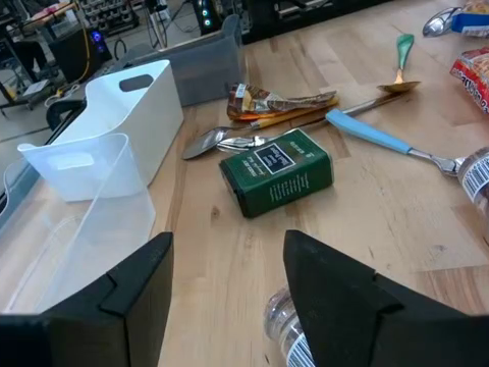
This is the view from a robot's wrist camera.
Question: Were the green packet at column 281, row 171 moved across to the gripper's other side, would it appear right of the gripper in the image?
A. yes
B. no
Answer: B.

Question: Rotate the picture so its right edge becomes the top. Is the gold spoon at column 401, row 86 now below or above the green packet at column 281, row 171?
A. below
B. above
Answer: B.

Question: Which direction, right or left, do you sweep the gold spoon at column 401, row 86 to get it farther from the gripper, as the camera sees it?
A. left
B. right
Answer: B.

